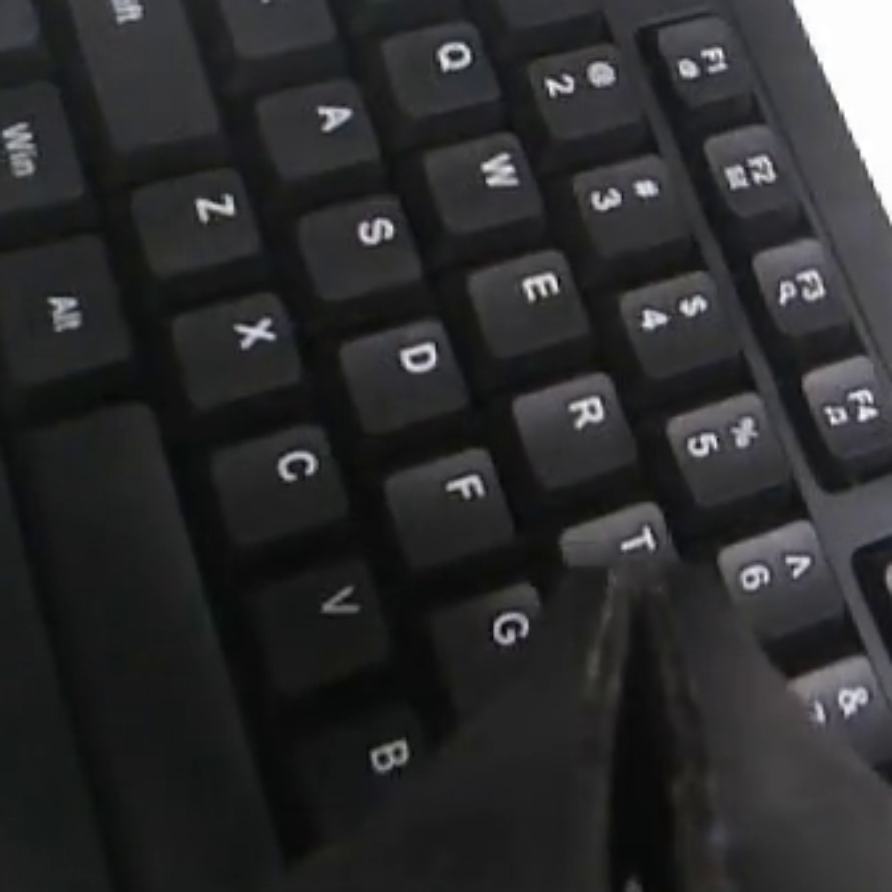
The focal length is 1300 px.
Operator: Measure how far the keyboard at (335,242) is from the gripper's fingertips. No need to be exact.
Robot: approximately 8 cm
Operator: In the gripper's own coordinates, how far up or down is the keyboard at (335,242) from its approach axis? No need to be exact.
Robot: up: 3 cm
